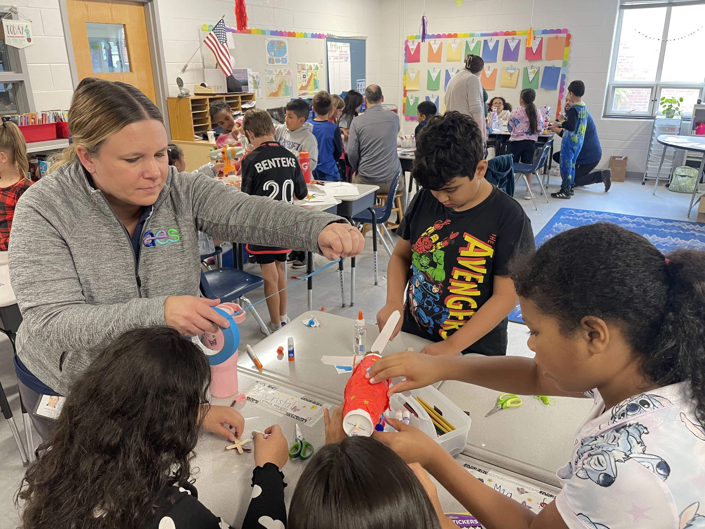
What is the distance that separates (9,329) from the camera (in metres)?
2.05

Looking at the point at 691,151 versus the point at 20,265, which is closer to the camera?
the point at 20,265

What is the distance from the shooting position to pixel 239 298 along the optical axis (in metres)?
2.83

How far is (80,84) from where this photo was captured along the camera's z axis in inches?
44.3

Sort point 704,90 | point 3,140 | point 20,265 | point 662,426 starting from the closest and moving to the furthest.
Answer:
point 662,426 → point 20,265 → point 3,140 → point 704,90

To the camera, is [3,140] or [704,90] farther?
[704,90]

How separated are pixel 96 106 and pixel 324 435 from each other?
3.06 feet

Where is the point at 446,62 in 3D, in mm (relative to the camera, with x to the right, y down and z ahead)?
(1771, -3815, 9094)

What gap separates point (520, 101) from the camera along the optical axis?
7.96 metres

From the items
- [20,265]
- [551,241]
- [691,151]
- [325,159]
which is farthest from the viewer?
[691,151]

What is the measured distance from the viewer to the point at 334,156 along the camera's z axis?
4.79 m

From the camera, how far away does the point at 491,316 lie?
1553 mm

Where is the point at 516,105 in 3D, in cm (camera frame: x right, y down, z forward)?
(293, -284, 859)

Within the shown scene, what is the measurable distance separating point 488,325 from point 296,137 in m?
3.21

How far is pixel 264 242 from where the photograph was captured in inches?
51.7

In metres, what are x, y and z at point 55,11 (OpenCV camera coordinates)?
(-2.63, -2.24, 4.27)

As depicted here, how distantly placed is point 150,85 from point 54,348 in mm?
5063

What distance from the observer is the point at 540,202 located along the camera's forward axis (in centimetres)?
670

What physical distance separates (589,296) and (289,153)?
2.68m

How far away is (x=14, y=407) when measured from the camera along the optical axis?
2.54 m

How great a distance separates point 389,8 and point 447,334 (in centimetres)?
930

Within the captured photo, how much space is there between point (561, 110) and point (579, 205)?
2.53m

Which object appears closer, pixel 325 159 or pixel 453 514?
pixel 453 514
